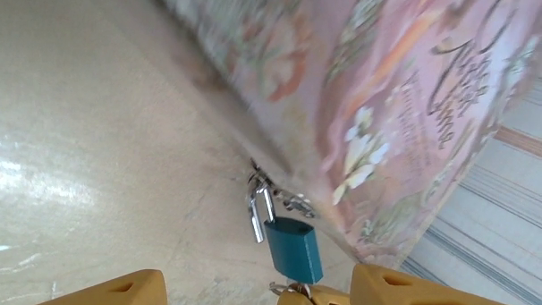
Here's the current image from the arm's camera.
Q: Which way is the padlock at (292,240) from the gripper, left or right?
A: Right
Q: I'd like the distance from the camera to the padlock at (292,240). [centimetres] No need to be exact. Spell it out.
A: Fifteen centimetres
